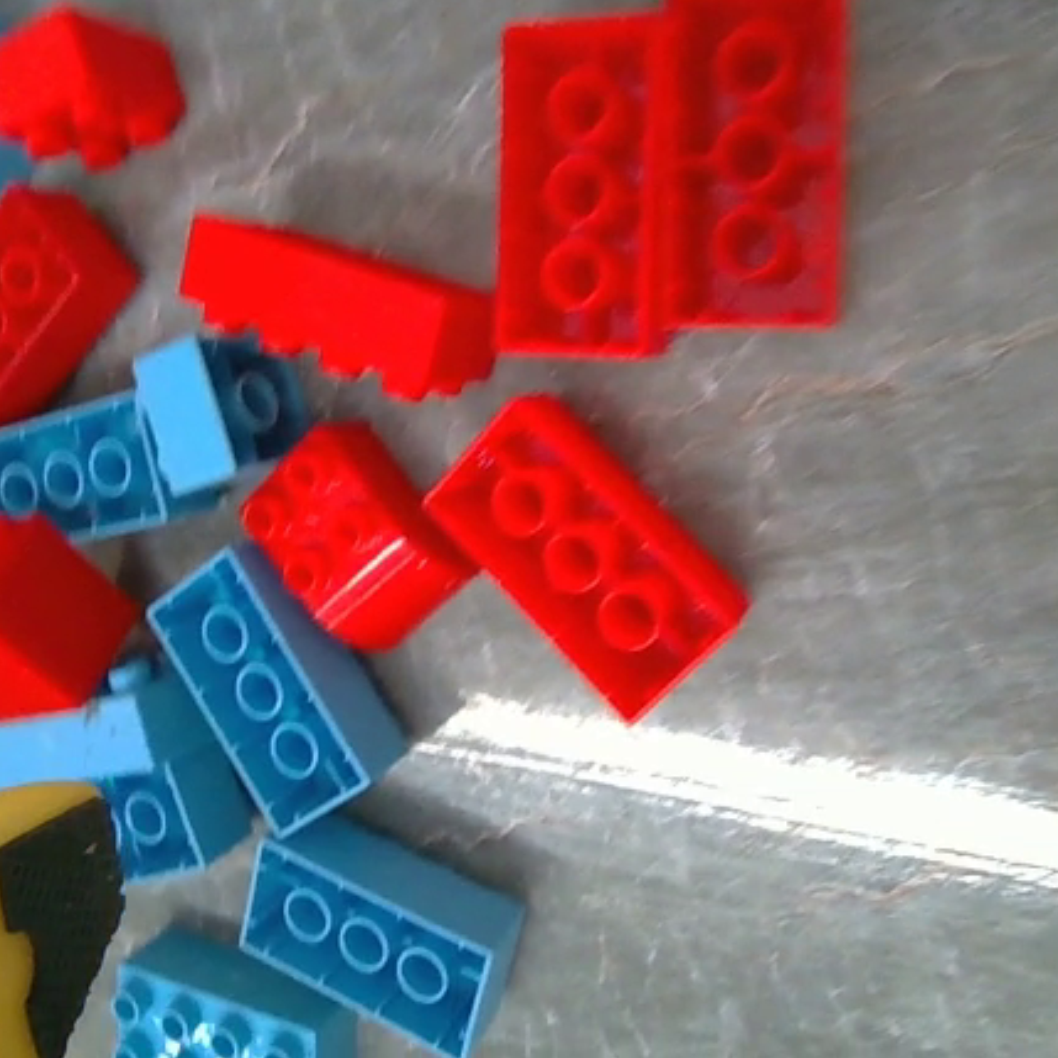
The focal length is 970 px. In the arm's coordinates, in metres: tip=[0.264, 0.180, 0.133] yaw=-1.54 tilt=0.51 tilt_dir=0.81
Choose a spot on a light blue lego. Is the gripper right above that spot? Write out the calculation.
Light blue lego: pixel (302, 723)
Spot straight below the gripper: (797, 576)
Offset right in the picture ≈ -0.110 m
Offset up in the picture ≈ -0.039 m
Picture right, in the arm's axes = (cos(yaw), sin(yaw)) = (cos(-1.54), sin(-1.54)) = (0.031, -1.000)
Picture up, in the arm's axes = (-sin(yaw), cos(yaw)) = (1.000, 0.031)
Move = offset right * picture right + offset up * picture up = -0.110 * (0.031, -1.000) + (-0.039) * (1.000, 0.031) = (-0.042, 0.109) m
New position = tip + move = (0.264, 0.180) + (-0.042, 0.109) = (0.222, 0.289) m
Distance to move = sqrt((-0.042)^2 + 0.109^2) = 0.117 m
Lined up (within 0.02 m)? 0.117 >= 0.02, so no
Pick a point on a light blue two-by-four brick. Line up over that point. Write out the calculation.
Light blue two-by-four brick: pixel (77, 464)
Spot straight below the gripper: (797, 576)
Offset right in the picture ≈ -0.172 m
Offset up in the picture ≈ 0.020 m
Picture right, in the arm's axes = (cos(yaw), sin(yaw)) = (cos(-1.54), sin(-1.54)) = (0.031, -1.000)
Picture up, in the arm's axes = (-sin(yaw), cos(yaw)) = (1.000, 0.031)
Move = offset right * picture right + offset up * picture up = -0.172 * (0.031, -1.000) + 0.020 * (1.000, 0.031) = (0.015, 0.173) m
New position = tip + move = (0.264, 0.180) + (0.015, 0.173) = (0.279, 0.353) m
Distance to move = sqrt(0.015^2 + 0.173^2) = 0.174 m
Lined up to begin with (within 0.02 m)? 0.174 >= 0.02, so no
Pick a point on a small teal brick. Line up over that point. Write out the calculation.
Small teal brick: pixel (220, 403)
Spot straight below the gripper: (797, 576)
Offset right in the picture ≈ -0.121 m
Offset up in the picture ≈ 0.037 m
Picture right, in the arm's axes = (cos(yaw), sin(yaw)) = (cos(-1.54), sin(-1.54)) = (0.031, -1.000)
Picture up, in the arm's axes = (-sin(yaw), cos(yaw)) = (1.000, 0.031)
Move = offset right * picture right + offset up * picture up = -0.121 * (0.031, -1.000) + 0.037 * (1.000, 0.031) = (0.033, 0.122) m
New position = tip + move = (0.264, 0.180) + (0.033, 0.122) = (0.297, 0.302) m
Distance to move = sqrt(0.033^2 + 0.122^2) = 0.126 m
Lined up to begin with (within 0.02 m)? 0.126 >= 0.02, so no
